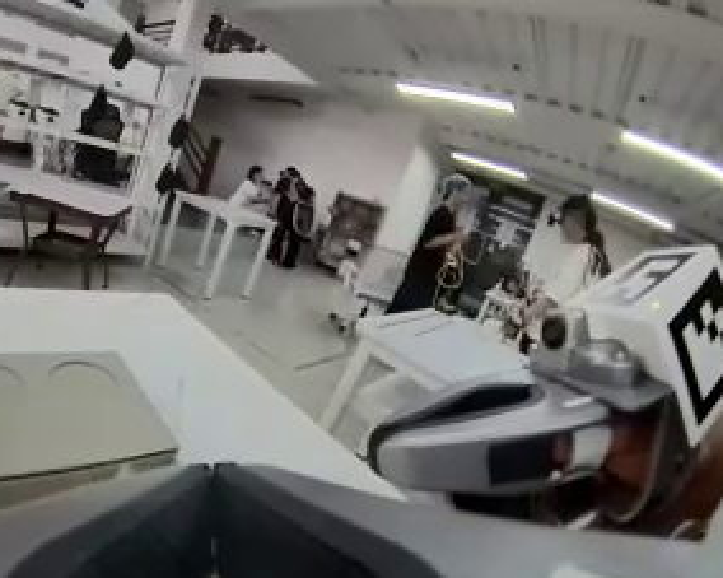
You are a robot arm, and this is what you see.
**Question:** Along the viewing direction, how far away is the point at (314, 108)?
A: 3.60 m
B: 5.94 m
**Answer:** B: 5.94 m

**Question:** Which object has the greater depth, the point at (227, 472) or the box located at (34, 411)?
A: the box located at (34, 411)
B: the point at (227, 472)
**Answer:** A: the box located at (34, 411)

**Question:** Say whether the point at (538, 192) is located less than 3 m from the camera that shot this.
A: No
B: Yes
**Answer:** A: No

